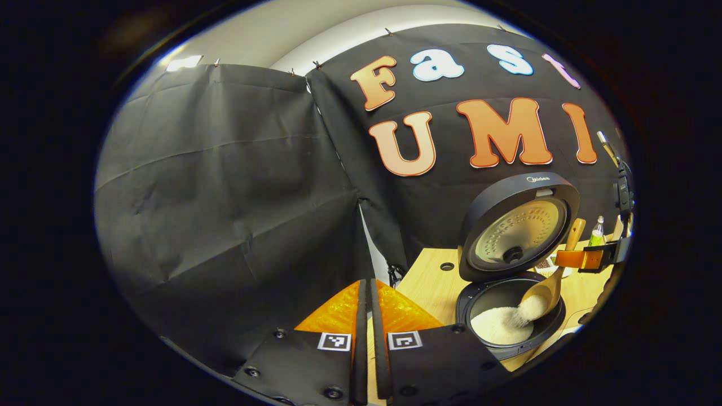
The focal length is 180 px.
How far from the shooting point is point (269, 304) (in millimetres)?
527

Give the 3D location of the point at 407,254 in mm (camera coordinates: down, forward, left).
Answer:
(355, 1088, -299)

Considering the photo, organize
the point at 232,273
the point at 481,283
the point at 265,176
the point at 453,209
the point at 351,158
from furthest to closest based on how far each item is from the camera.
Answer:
the point at 351,158, the point at 453,209, the point at 265,176, the point at 232,273, the point at 481,283

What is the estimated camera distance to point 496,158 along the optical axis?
1.692 ft

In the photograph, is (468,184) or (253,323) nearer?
(253,323)

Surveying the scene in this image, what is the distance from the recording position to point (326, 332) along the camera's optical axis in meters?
0.069

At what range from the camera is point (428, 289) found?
1.684 ft

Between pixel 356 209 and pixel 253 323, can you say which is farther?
pixel 356 209

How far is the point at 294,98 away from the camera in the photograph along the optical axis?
0.789 metres

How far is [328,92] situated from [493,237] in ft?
3.799

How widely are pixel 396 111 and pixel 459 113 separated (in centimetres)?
29.8

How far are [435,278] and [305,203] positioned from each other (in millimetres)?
625

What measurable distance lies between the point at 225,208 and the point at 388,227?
2.843 ft

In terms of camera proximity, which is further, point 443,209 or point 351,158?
point 351,158

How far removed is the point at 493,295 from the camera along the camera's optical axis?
0.265 meters

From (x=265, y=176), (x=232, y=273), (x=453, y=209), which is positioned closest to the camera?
(x=232, y=273)

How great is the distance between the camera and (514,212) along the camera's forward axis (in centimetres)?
18.5

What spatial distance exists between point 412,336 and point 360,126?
39.31 inches

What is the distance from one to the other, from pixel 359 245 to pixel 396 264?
31.5 centimetres

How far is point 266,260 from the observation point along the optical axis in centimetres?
55.0

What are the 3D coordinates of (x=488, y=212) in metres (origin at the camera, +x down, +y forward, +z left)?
(0.009, 0.182, -0.157)

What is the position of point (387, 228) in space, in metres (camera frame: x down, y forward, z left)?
(0.157, 1.072, -0.163)

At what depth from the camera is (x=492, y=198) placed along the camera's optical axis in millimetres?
184
